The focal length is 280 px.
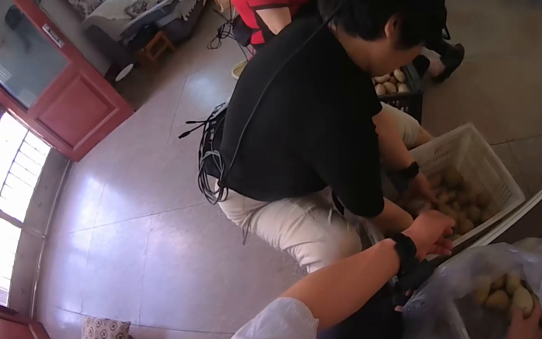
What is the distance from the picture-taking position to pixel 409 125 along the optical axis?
810 millimetres

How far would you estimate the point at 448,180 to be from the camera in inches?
35.02

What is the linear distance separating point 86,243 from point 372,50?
6.318 ft

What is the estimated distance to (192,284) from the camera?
110.6cm

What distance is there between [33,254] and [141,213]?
131.9 cm

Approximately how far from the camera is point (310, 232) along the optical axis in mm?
536

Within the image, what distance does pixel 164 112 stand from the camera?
1.930 m

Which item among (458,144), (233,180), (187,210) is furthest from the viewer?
(187,210)

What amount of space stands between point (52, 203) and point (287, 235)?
2443 mm

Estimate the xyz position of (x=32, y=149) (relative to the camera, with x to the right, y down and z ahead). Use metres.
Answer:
(-2.277, -0.273, 1.904)

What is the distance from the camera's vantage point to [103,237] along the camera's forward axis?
4.828ft

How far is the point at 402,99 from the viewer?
901mm

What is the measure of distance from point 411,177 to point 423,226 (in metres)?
0.342

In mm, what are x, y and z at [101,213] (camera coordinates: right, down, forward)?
(-1146, 271, 1596)

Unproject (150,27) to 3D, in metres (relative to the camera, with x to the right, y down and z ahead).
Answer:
(-1.165, -1.417, 2.259)

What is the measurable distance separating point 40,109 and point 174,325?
6.668ft

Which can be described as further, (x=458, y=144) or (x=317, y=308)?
(x=458, y=144)

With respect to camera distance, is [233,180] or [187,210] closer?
[233,180]

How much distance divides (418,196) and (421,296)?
1.098 feet

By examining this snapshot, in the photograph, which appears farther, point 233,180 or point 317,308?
point 233,180

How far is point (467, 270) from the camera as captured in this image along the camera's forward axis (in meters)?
0.478

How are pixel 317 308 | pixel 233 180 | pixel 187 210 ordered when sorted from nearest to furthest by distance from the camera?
pixel 317 308 < pixel 233 180 < pixel 187 210

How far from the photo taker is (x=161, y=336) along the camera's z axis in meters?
1.010
